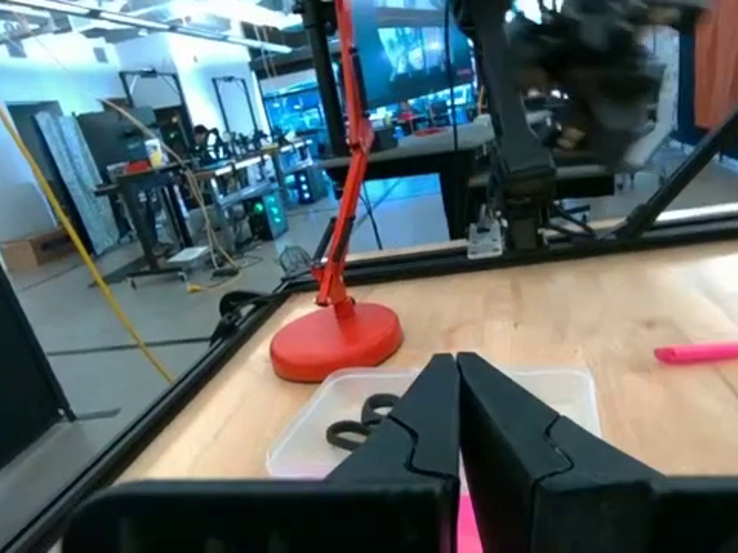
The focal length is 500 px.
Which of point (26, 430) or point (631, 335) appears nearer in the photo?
point (631, 335)

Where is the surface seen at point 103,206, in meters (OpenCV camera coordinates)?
(-2.524, -0.667, 4.931)

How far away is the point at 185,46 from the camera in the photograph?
202.30 inches

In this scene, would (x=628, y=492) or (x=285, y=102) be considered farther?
(x=285, y=102)

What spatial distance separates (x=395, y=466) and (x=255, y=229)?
5107mm

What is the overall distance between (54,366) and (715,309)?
3554 millimetres

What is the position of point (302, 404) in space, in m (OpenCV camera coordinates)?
(-0.064, 0.125, 0.488)

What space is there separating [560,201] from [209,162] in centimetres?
420.3

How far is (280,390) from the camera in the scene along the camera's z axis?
52.4cm

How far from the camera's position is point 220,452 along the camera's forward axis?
0.443m

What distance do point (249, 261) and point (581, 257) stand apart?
390.0cm

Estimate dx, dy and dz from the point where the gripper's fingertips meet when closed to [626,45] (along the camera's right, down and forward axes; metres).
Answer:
(0.180, -0.198, 0.260)

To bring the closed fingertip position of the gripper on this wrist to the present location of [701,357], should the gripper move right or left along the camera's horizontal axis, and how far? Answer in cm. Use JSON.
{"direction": "right", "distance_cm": 27.0}

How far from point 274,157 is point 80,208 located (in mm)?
1825

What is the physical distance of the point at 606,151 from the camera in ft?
1.327

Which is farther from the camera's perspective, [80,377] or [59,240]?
[59,240]

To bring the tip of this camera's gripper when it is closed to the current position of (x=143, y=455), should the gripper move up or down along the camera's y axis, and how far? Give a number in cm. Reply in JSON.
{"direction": "down", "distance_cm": 14.4}

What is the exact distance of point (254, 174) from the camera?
5312 mm

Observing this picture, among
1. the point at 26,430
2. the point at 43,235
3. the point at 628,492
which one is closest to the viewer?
the point at 628,492

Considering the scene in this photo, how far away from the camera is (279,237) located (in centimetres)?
494.5

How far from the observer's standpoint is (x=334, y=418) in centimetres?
43.4

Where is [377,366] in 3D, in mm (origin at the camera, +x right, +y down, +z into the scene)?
(10, 96, 530)

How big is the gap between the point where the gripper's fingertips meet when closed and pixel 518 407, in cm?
3.3

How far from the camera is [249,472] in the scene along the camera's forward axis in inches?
16.08

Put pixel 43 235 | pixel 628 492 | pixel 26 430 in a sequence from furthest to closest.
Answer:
pixel 43 235 → pixel 26 430 → pixel 628 492

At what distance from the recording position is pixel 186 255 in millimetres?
4449

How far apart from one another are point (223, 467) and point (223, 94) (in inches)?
208.22
